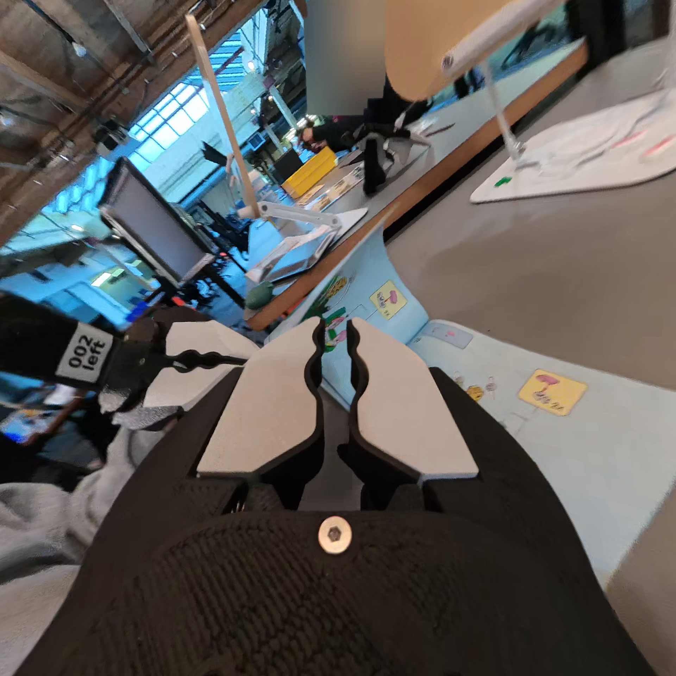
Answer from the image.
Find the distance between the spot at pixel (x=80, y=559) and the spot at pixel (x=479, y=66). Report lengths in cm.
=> ~63.8 centimeters
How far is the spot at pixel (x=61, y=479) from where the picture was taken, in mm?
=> ~1426 millimeters
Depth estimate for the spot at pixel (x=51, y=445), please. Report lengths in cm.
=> ~246.6 centimeters
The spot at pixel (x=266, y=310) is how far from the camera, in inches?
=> ~20.3 inches
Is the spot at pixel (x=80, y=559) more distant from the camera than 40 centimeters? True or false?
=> false
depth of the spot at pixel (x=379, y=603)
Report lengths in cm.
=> ~4.2 centimeters
